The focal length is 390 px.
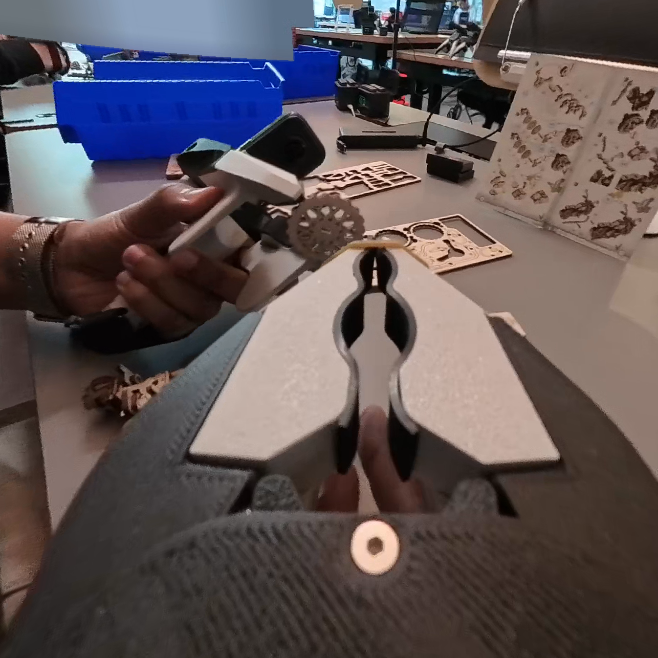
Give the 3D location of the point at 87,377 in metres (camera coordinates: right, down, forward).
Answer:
(-0.143, 0.024, 0.267)

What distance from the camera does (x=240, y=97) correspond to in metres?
0.530

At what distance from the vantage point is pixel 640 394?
0.750 ft

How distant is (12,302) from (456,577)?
12.24 inches

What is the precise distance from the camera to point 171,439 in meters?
0.074

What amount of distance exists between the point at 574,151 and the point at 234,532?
0.445 metres

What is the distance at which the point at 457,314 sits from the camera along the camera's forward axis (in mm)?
93

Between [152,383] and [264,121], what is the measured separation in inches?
19.06

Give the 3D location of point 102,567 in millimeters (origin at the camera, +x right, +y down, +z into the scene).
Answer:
(-28, 30, 60)

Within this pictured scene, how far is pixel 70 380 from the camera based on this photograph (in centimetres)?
26.6

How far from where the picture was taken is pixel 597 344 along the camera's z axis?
0.859 ft

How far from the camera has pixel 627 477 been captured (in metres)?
0.060

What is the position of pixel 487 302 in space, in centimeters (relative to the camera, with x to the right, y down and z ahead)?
(12.9, -2.4, 30.2)

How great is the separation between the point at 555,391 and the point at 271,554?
0.183 feet

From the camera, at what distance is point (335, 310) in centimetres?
9.7

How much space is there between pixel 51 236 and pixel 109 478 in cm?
24.1

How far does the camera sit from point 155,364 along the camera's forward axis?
272 millimetres
